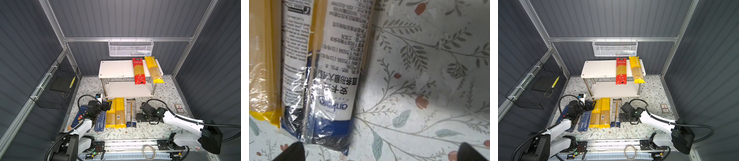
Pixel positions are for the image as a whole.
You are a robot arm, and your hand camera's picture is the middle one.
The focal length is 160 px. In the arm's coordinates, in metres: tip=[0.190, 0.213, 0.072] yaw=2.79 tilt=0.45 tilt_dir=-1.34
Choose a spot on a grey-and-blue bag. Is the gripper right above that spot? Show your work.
Grey-and-blue bag: at (329, 47)
Going straight down, the gripper lands at: (399, 111)
Error right in the picture ≈ -0.058 m
Error up in the picture ≈ 0.059 m
Picture right, in the arm's axes = (cos(yaw), sin(yaw)) = (cos(2.79), sin(2.79)) = (-0.939, 0.344)
Picture up, in the arm's axes = (-sin(yaw), cos(yaw)) = (-0.344, -0.939)
Move = error right × picture right + error up × picture up = -0.058 × (-0.939, 0.344) + 0.059 × (-0.344, -0.939) = (0.034, -0.075) m
New position = tip + move = (0.190, 0.213) + (0.034, -0.075) = (0.224, 0.138) m
Distance to move = √(0.034² + (-0.075)²) = 0.082 m
Lined up (within 0.02 m)? 0.082 ≥ 0.02, so no
